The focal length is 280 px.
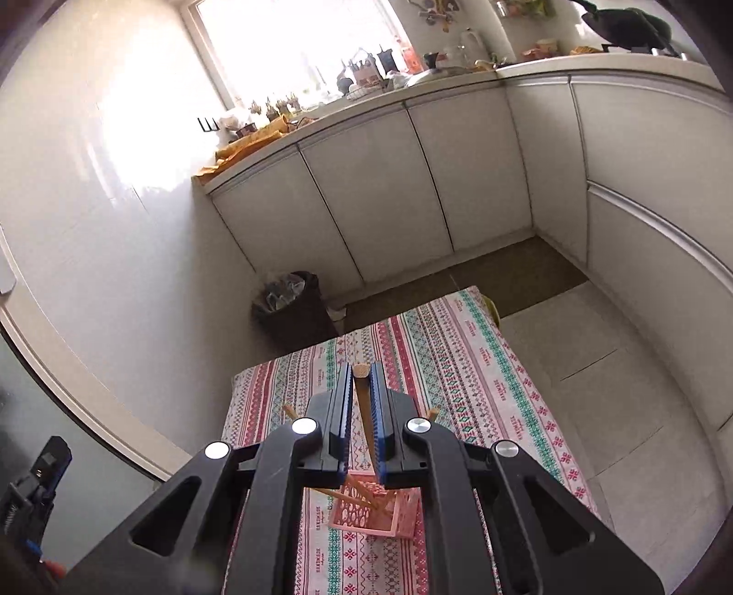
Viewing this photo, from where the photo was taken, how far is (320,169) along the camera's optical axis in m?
0.926

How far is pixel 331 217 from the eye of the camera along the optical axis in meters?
1.039

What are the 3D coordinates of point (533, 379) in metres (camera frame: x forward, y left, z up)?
(0.681, -0.493, -0.220)

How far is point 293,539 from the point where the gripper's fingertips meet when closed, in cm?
8.8

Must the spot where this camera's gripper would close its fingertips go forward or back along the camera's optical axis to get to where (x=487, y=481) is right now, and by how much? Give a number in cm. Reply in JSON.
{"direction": "back", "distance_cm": 6.7}

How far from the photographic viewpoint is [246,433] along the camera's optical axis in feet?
1.682

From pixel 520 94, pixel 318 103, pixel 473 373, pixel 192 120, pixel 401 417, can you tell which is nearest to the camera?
pixel 401 417

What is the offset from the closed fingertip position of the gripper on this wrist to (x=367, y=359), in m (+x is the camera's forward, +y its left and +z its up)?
(0.425, -0.011, -0.075)

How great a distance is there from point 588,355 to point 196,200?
1413mm

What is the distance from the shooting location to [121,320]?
456mm

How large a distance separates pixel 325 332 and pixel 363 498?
83.2 centimetres

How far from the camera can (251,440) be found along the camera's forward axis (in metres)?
0.493

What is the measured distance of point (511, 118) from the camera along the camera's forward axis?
2.631 feet

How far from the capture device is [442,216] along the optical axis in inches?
41.49

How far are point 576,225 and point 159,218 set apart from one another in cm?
135.2

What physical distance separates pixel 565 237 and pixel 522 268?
234mm

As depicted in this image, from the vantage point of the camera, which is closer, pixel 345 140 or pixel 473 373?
pixel 473 373

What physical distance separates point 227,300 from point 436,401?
77.1 centimetres

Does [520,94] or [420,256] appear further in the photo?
[420,256]

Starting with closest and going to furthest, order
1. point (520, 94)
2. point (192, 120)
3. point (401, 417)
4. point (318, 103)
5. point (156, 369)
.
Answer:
point (401, 417), point (156, 369), point (520, 94), point (192, 120), point (318, 103)

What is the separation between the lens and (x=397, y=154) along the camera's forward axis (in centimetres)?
90.7

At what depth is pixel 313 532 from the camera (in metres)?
0.316

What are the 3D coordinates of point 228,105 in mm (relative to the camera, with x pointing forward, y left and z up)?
(1236, 791, 1179)

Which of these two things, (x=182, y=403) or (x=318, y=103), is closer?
(x=182, y=403)

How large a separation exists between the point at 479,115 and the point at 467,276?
0.667 m

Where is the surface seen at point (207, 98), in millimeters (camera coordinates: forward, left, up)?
(1065, 840, 1116)

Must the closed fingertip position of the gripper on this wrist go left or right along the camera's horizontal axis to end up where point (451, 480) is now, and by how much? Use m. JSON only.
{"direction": "right", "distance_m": 0.021}
